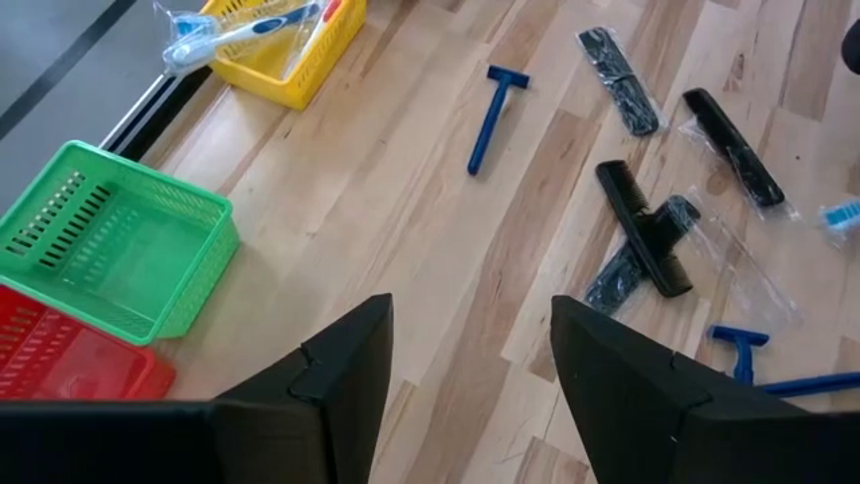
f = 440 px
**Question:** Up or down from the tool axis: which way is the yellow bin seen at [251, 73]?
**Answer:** Up

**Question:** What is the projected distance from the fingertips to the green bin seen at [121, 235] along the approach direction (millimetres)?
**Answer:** Approximately 248mm

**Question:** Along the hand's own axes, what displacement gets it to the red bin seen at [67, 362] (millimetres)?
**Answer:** Left: 293mm, down: 143mm and forward: 185mm

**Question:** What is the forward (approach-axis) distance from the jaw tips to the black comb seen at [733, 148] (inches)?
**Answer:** Approximately 11.4in

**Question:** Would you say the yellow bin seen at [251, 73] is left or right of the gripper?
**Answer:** Left

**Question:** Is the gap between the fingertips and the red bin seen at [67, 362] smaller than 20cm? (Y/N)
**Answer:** N

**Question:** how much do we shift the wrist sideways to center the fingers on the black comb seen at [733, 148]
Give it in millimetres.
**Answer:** Right: 252mm

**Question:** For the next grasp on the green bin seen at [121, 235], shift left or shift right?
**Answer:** Left

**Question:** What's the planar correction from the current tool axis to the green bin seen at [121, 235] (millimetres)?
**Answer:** Left: 274mm and down: 61mm

